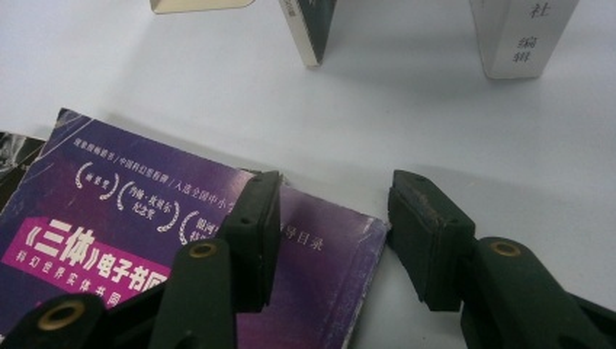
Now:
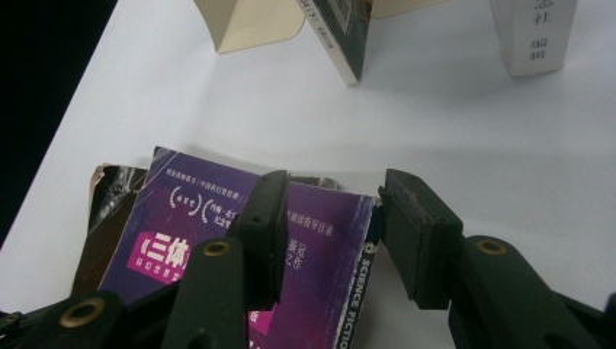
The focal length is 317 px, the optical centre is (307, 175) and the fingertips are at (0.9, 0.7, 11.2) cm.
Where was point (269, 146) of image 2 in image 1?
[209, 123]
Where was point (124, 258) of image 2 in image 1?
[0, 250]
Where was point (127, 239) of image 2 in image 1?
[5, 224]
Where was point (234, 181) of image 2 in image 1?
[164, 160]
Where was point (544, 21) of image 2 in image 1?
[541, 14]
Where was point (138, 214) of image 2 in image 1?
[27, 193]
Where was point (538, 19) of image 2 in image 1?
[535, 11]
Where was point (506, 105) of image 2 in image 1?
[481, 109]
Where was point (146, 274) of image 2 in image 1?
[29, 272]
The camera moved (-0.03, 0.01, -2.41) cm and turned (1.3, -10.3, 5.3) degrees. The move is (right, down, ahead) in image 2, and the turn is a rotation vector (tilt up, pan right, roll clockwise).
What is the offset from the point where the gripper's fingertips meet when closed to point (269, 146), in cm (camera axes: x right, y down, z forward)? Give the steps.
Same point in image 1: (209, 123)
Lens distortion: small
Without the rotation = (209, 123) rotated by (-1.3, 10.3, -5.3) degrees = (265, 139)
Shift in y = 139 - 146 = -7 px, too small to triangulate
Depth by eye ≈ 18.7 cm
Right of the camera = (x - centre x) · depth / focal length = (269 - 307) · 18.7 / 317 = -2.2 cm
Down from the camera = (y - centre y) · depth / focal length = (146 - 175) · 18.7 / 317 = -1.7 cm
Offset = (right, down, depth) - fingertips = (-2.2, -1.7, 18.7) - (0.9, 0.7, 11.2) = (-3.1, -2.4, 7.5) cm
Between the fingers? no
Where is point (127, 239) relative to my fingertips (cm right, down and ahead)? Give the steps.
Same point in image 1: (5, 224)
Lens distortion: small
Without the rotation = (5, 224) rotated by (-1.3, 10.3, -5.3) degrees = (103, 246)
Shift in x = 103 - 127 = -24 px
Pixels from centre = 103 - 307 = -204 px
Depth = (focal length · move right - pixels from centre · move ahead) / shift = (317 · (-0.03) - (-204) · (-2.41)) / (-24) = (-9.51 - 491.64) / (-24) = -501.15 / (-24) = 20.9 cm
Right of the camera = (x - centre x) · depth / focal length = (127 - 307) · 20.9 / 317 = -11.9 cm
Down from the camera = (y - centre y) · depth / focal length = (239 - 175) · 20.9 / 317 = 4.2 cm
Offset = (right, down, depth) - fingertips = (-11.9, 4.2, 20.9) - (0.9, 0.7, 11.2) = (-12.8, 3.5, 9.7) cm
Between the fingers? no
